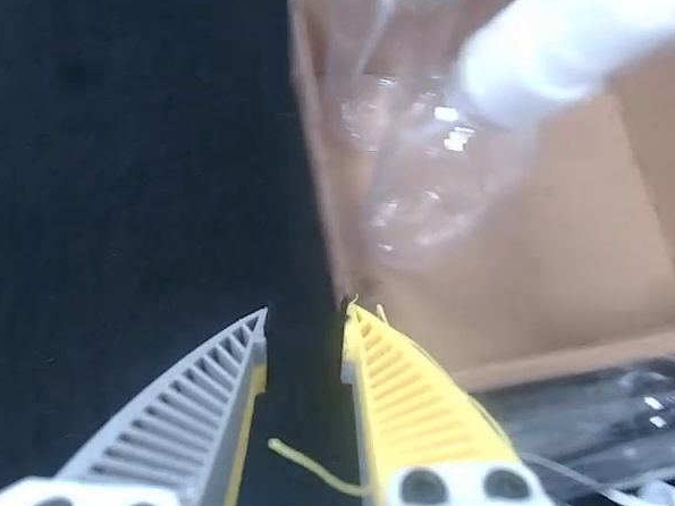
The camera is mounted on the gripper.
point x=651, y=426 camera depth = 20cm
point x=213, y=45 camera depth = 25cm
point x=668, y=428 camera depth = 20cm
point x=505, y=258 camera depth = 23cm
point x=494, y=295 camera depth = 22cm
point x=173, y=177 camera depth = 23cm
